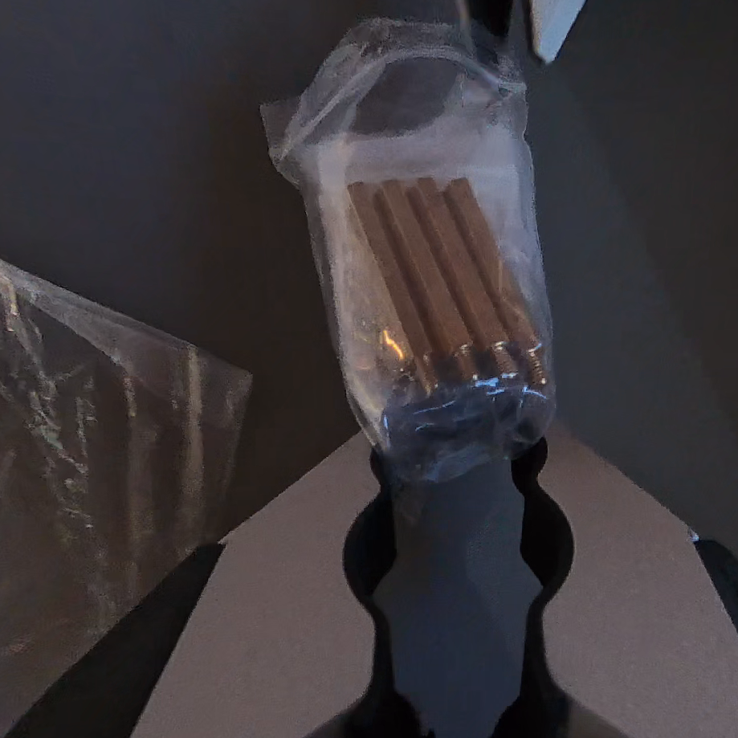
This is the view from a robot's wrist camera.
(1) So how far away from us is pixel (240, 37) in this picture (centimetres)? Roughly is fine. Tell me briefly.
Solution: Close to 21 cm.
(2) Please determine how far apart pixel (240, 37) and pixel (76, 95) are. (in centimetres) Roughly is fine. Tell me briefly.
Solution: Somewhere around 5 cm.
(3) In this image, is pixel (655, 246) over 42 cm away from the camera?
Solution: no
